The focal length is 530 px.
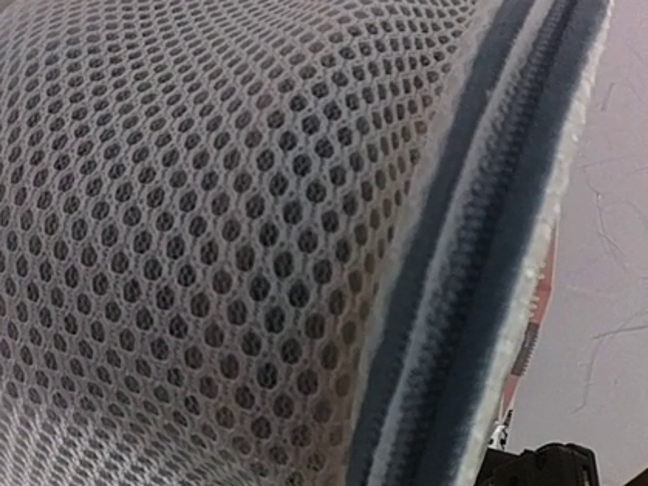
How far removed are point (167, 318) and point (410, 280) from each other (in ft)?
0.122

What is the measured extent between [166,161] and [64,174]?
20mm

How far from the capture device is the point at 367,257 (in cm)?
6.8

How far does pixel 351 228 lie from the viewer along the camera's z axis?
69 mm

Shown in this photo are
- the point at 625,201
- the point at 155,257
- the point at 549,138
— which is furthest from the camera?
the point at 625,201

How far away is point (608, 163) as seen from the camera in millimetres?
652

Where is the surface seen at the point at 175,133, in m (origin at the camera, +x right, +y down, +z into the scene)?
(-0.023, -0.017, 0.079)

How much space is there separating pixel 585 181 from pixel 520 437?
40.5 cm

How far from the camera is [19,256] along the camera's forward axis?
8.3 cm

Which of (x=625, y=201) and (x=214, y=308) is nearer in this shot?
(x=214, y=308)

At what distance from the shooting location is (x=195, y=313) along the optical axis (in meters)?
0.073

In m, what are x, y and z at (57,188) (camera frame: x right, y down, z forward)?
(-0.045, -0.010, 0.082)

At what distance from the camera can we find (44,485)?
0.092m

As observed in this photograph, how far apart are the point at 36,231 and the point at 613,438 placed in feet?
2.687

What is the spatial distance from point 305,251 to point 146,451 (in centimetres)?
4.4

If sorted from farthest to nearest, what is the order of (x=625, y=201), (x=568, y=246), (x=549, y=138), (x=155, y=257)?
(x=568, y=246), (x=625, y=201), (x=155, y=257), (x=549, y=138)

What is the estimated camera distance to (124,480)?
85 millimetres

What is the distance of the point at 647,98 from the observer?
2.015 ft

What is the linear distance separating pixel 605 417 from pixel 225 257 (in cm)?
78.7

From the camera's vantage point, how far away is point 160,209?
76 millimetres

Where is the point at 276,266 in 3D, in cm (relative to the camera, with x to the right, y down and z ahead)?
(-0.6, 0.3, 7.0)

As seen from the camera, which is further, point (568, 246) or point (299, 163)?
point (568, 246)

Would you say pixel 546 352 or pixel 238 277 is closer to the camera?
pixel 238 277
